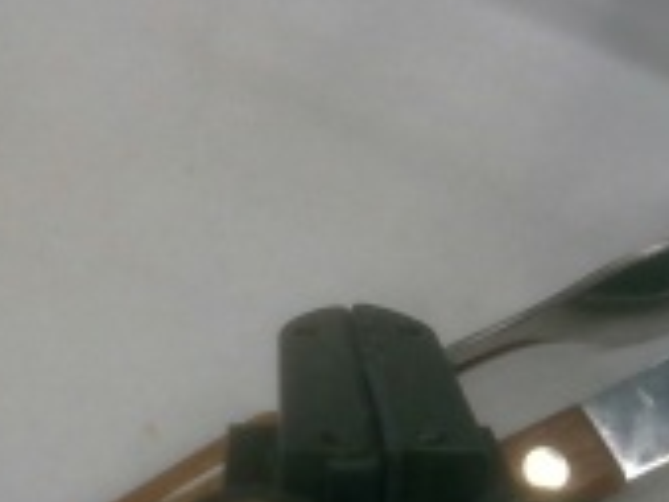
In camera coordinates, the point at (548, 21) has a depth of 0.17 m.
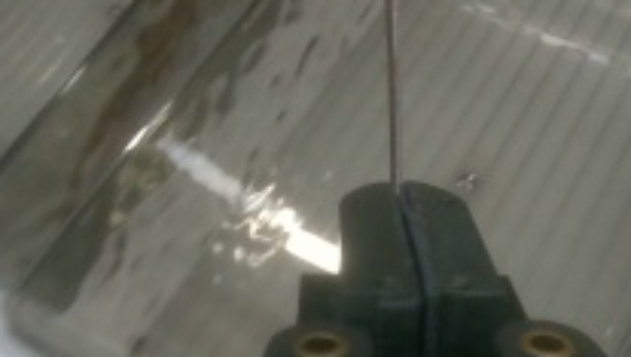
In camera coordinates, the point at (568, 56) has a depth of 0.27 m.
